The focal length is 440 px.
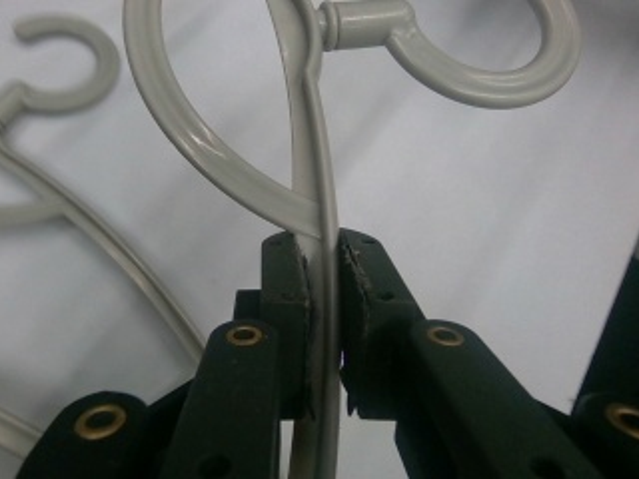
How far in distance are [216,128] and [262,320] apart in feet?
0.605

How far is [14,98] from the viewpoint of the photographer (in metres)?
0.224

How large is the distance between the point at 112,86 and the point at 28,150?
0.058 m

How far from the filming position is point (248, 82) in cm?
25.5

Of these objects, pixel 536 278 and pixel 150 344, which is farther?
pixel 536 278

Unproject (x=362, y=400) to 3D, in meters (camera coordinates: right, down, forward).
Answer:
(0.008, 0.030, 0.081)

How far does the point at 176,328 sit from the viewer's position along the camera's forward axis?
0.197 metres

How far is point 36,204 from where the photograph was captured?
20.5cm

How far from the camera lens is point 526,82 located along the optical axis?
121 mm

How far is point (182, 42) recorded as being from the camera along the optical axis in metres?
0.258

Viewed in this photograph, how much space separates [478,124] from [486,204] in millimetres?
54

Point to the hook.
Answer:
(466,64)

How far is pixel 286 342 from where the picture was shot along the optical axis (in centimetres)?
8.0

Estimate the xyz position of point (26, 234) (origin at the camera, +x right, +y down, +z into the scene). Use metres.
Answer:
(-0.144, -0.002, 0.201)

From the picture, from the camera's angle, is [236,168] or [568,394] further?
[568,394]

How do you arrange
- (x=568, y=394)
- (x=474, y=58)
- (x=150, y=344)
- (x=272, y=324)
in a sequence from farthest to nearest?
(x=474, y=58), (x=568, y=394), (x=150, y=344), (x=272, y=324)

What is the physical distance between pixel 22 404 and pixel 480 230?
0.786 ft

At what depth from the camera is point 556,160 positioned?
0.272 metres
